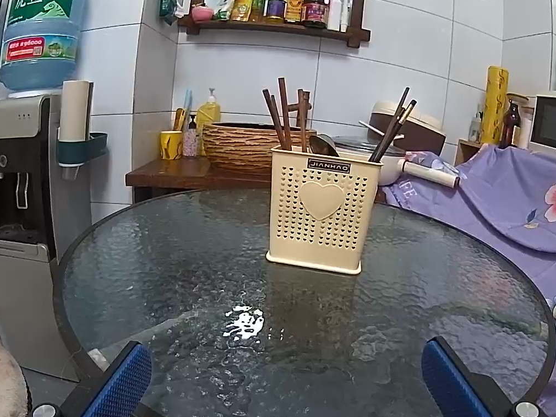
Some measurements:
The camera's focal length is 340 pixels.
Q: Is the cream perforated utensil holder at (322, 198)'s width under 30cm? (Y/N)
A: Y
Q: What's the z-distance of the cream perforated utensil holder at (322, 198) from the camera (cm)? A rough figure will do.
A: That's 43cm.
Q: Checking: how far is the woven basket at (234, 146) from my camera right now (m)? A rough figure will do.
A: About 0.97m from the camera.
